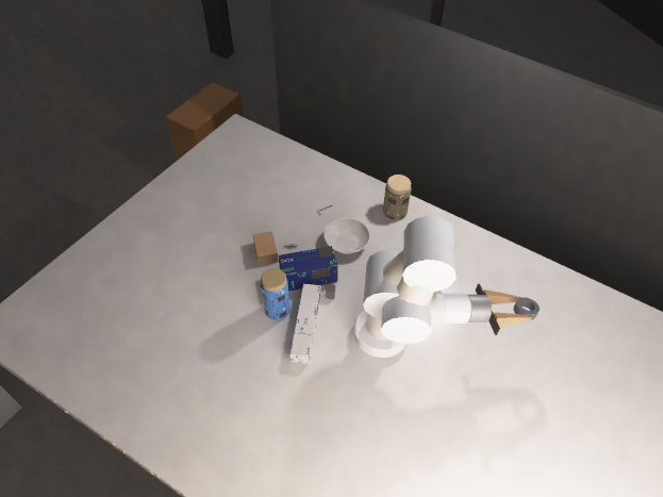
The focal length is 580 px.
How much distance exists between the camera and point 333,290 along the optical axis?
1410 millimetres

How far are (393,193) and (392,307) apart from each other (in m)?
0.472

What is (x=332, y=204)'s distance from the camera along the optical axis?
163.3 centimetres

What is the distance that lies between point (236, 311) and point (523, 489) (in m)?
0.753

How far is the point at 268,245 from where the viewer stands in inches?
58.65

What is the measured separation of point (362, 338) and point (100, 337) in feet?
1.986

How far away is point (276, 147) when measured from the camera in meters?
1.782

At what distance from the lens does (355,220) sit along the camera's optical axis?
1.553 metres

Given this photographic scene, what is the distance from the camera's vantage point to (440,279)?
1089 millimetres

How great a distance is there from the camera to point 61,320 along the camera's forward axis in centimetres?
138.2

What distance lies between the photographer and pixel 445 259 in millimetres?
1057

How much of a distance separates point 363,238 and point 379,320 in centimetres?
33.8

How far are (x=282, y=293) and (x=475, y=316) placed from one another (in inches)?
16.93

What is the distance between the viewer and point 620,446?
1.192m

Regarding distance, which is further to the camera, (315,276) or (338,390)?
(315,276)

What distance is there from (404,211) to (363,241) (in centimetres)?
15.0

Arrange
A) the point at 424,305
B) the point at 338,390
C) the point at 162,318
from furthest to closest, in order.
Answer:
1. the point at 162,318
2. the point at 338,390
3. the point at 424,305

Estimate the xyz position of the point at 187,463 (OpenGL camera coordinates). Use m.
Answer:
(-0.291, -0.437, -1.168)

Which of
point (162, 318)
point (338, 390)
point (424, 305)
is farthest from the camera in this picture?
point (162, 318)

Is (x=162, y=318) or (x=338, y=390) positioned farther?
(x=162, y=318)

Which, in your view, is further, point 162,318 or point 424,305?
point 162,318

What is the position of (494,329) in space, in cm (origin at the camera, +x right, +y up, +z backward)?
(33.6, -16.7, -116.9)

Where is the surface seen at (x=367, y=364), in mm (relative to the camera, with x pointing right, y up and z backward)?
(83, -267, -1314)
